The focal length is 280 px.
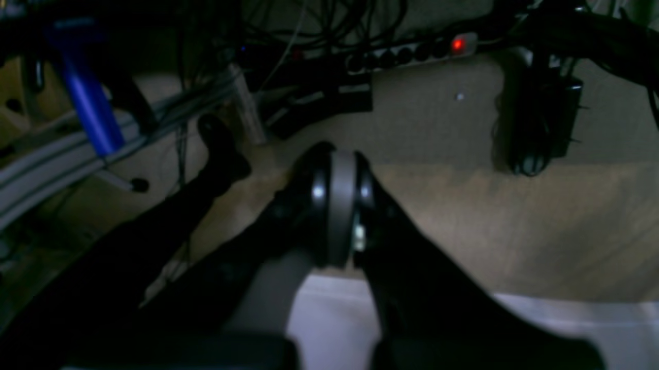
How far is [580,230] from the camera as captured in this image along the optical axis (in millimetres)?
804

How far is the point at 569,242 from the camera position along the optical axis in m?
0.833

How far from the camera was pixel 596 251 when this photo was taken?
831mm

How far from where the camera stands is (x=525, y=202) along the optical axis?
0.788 metres

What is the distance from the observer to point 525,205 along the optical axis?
2.600ft

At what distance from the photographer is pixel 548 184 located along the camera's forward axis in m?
0.745

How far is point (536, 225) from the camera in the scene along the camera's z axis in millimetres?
824

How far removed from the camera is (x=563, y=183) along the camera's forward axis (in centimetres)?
73.5

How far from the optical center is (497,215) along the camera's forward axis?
824 mm
